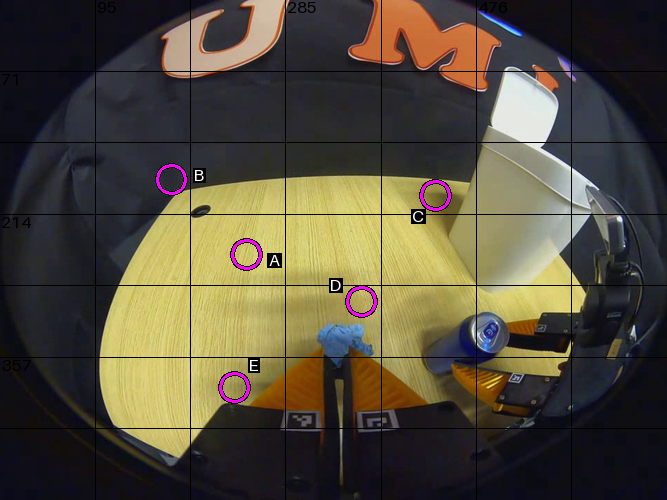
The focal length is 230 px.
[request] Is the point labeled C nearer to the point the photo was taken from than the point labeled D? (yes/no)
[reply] no
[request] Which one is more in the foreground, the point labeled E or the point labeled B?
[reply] the point labeled E
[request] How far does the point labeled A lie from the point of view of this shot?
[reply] 339 mm
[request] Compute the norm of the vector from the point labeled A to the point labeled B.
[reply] 380 mm
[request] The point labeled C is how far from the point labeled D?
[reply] 379 mm
